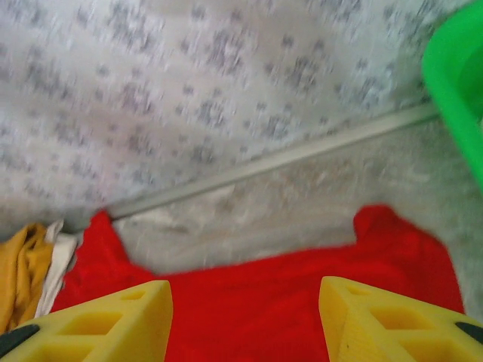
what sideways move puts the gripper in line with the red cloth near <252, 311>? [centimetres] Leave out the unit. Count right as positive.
+1.1
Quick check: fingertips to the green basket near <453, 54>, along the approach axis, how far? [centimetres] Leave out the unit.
19.9
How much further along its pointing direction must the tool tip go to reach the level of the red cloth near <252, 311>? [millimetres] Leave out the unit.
164
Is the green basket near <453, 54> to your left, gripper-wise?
no
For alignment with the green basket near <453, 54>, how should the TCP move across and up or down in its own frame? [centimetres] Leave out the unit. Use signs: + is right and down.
+17.9, -6.4
